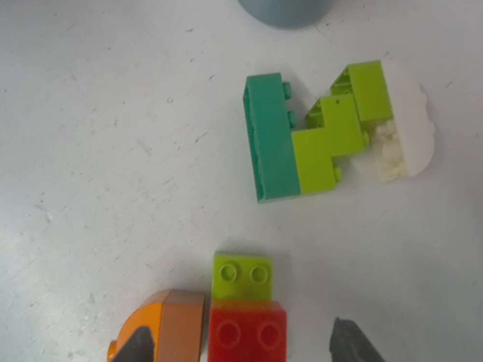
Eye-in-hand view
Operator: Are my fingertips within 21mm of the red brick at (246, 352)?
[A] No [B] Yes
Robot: [A] No
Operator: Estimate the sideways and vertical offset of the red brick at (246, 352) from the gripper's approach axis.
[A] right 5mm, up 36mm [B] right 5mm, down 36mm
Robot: [B] right 5mm, down 36mm
